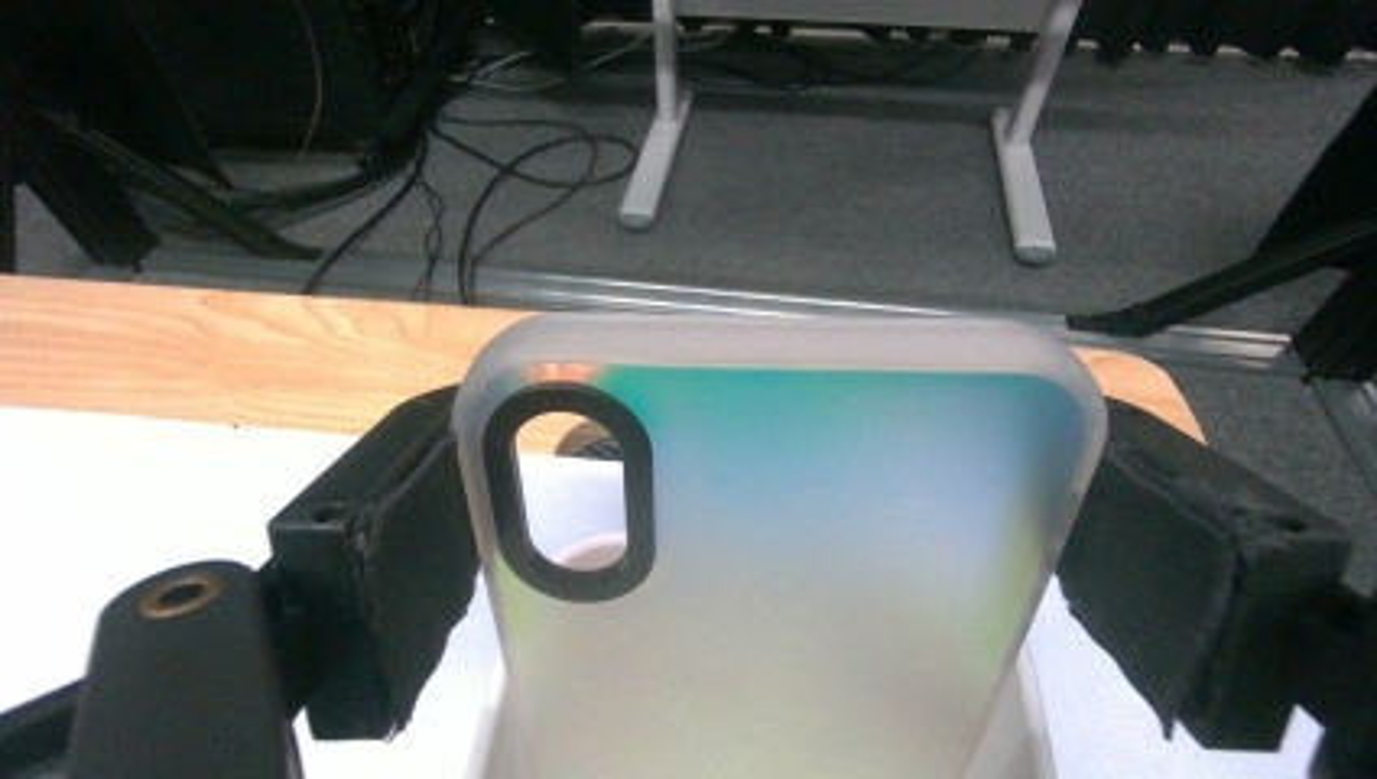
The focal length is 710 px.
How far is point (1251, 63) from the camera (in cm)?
172.0
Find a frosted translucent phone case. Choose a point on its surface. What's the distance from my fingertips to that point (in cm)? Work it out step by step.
Where the fingertips would meet: at (742, 441), depth: about 11.2 cm
Frosted translucent phone case: at (862, 452), depth: about 7.3 cm
Ahead = object depth - fingertip depth = 7.3 - 11.2 = -3.9 cm
Right of the fingertips: about 0.9 cm
Down from the fingertips: about -0.2 cm
Distance = sqrt(ahead^2 + right^2 + down^2) = sqrt((-3.9)^2 + 0.9^2 + (-0.2)^2) = 4.0 cm
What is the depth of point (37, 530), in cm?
25.6
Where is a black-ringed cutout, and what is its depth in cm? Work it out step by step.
Position in the image: (628, 430)
Edge pixels: (493, 496), (652, 490)
Apparent size = sqrt((652 - 493)^2 + (496 - 490)^2) = 159 px
Physical size: about 1.7 cm
Depth = focal length * physical size / apparent size = 710 * 1.7 / 159 = 7.6 cm
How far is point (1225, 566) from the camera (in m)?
0.064
